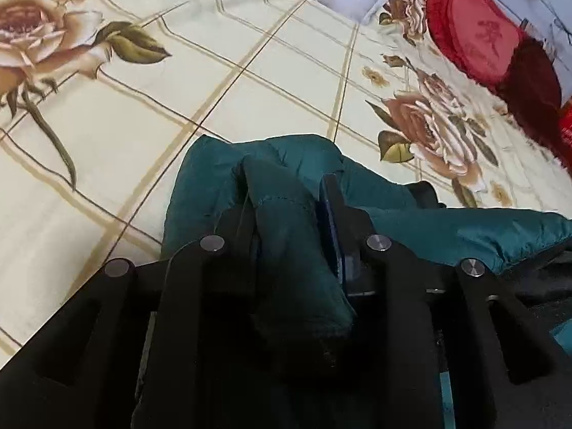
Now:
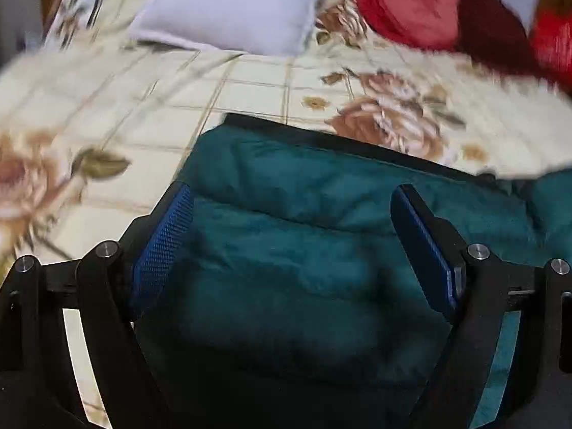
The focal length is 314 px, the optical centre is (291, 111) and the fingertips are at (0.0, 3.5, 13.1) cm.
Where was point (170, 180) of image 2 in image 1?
[210, 93]
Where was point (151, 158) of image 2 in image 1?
[195, 59]
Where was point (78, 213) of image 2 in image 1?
[86, 90]
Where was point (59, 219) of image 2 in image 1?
[60, 89]
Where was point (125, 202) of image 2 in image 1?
[149, 96]
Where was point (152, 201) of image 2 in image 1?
[181, 107]
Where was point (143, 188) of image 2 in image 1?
[175, 89]
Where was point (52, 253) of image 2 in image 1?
[36, 126]
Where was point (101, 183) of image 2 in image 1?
[126, 65]
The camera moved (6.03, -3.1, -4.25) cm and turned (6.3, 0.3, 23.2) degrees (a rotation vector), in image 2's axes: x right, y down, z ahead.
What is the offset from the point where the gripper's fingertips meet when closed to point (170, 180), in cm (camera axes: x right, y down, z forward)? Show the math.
Same point in image 1: (210, 93)
Lens distortion: too large to triangulate
Depth ~ 30.0 cm
Right of the camera ~ -12.5 cm
Down from the camera ~ 7.2 cm
Offset = (right, down, depth) - fingertips = (-12.5, 7.2, 30.0) - (0.0, 3.5, 13.1) = (-12.5, 3.7, 16.9) cm
Would closing now pinch that exact spot? no
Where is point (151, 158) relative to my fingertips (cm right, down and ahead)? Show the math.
Same point in image 1: (195, 59)
Lens distortion: too large to triangulate
Depth ~ 32.4 cm
Right of the camera ~ -15.7 cm
Down from the camera ~ 5.3 cm
Offset = (right, down, depth) - fingertips = (-15.7, 5.3, 32.4) - (0.0, 3.5, 13.1) = (-15.7, 1.8, 19.3) cm
Would closing now pinch that exact spot? no
